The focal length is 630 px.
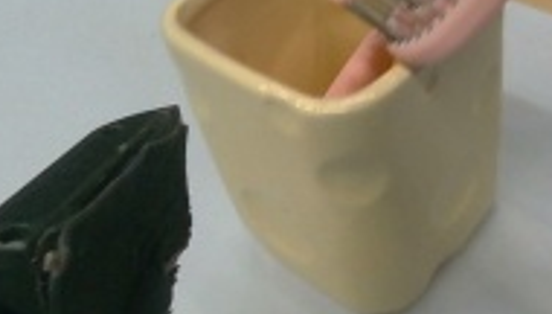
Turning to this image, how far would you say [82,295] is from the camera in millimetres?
72

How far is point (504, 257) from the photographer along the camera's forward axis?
0.763 ft

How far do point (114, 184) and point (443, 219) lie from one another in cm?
15.2

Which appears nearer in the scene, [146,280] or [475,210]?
[146,280]

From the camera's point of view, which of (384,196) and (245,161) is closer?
(384,196)

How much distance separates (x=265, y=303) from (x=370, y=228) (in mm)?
77

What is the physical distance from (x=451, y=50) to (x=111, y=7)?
31.6cm

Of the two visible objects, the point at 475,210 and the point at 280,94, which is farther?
the point at 475,210

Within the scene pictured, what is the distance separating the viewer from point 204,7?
0.198 meters

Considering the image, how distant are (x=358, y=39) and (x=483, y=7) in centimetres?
12.3

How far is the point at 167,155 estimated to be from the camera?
88mm

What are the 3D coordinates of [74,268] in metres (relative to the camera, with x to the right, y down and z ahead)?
(-0.020, 0.011, 0.070)

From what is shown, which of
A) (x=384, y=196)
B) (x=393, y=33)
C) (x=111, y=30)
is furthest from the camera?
(x=111, y=30)

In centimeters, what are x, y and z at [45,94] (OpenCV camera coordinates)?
(-12.0, -3.4, 35.9)

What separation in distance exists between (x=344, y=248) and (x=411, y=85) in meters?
0.060

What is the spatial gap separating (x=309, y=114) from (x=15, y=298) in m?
0.093

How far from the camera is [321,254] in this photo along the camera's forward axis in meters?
0.204

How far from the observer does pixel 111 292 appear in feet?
0.252

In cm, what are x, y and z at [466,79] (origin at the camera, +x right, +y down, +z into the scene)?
(5.4, -2.2, 17.4)

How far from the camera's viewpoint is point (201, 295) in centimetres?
25.5

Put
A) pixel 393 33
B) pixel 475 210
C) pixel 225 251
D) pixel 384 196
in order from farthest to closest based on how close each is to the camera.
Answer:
pixel 225 251 > pixel 475 210 > pixel 384 196 > pixel 393 33

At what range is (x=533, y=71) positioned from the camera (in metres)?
0.291

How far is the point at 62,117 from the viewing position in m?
0.343
